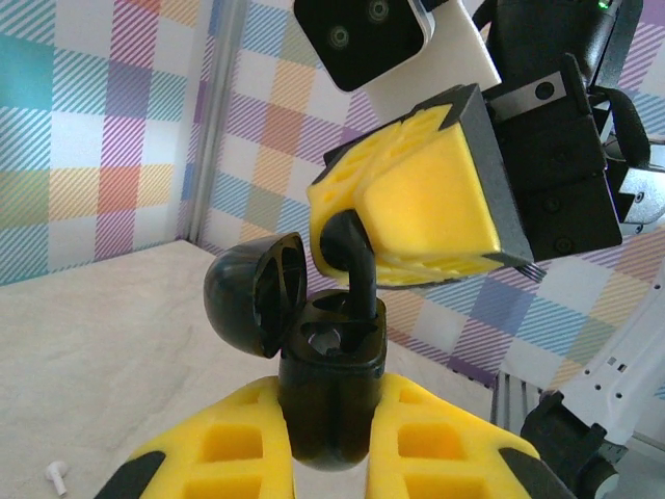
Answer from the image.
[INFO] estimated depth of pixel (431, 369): 0.711 meters
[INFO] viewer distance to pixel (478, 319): 0.771 meters
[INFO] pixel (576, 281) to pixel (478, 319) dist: 0.178 meters
